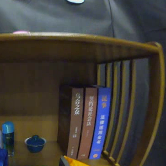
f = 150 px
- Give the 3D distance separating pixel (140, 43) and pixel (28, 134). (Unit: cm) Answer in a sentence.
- I'd say 53.1 cm.
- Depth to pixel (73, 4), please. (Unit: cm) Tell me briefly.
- Looks like 97.6 cm.
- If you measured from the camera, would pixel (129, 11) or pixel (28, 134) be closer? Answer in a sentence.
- Pixel (28, 134) is closer to the camera.
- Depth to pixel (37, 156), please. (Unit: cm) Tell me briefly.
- About 42.8 cm from the camera.
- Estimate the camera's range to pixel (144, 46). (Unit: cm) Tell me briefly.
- About 27.5 cm.
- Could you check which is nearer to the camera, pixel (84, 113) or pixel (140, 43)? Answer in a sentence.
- The closer one is pixel (140, 43).
